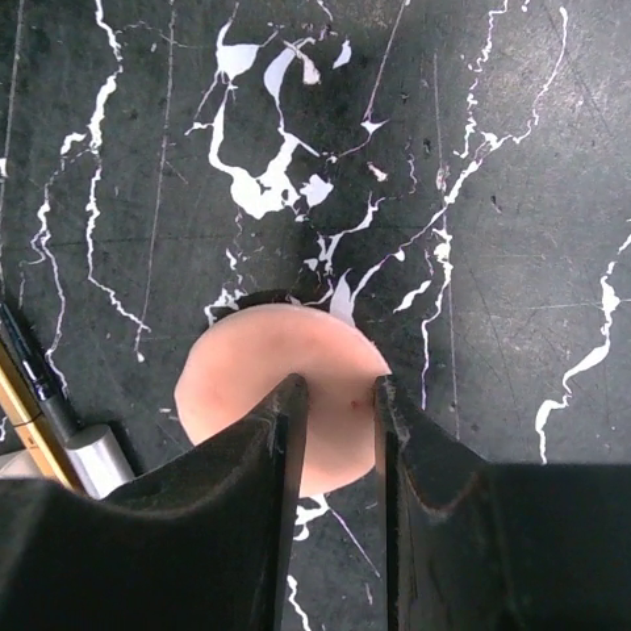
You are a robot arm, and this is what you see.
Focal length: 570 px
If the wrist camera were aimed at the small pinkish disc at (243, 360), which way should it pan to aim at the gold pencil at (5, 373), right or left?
left
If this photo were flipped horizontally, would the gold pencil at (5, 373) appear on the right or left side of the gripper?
right
